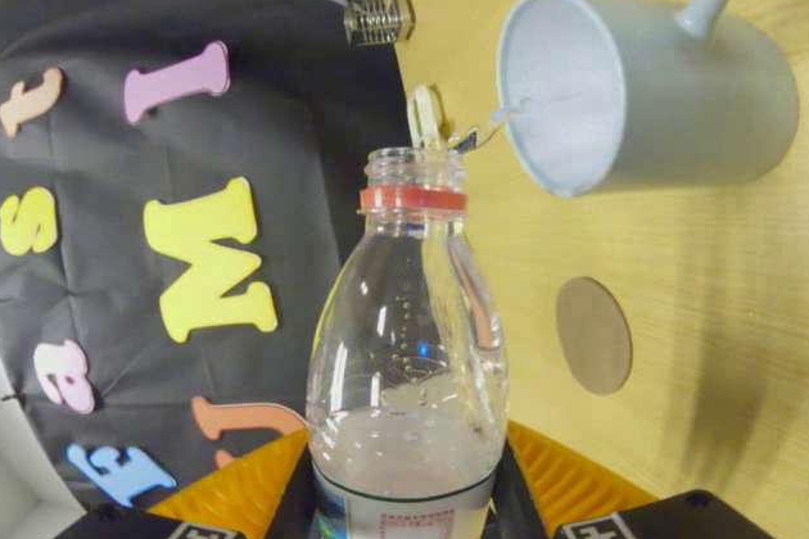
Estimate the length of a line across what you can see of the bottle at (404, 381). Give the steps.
True size ≈ 5.4 cm
Opposite edges: (308, 381), (507, 381)
Size in the image = 507 − 308 = 199 px
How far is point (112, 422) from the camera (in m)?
0.85
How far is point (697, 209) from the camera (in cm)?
18.3
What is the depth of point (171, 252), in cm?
81.5
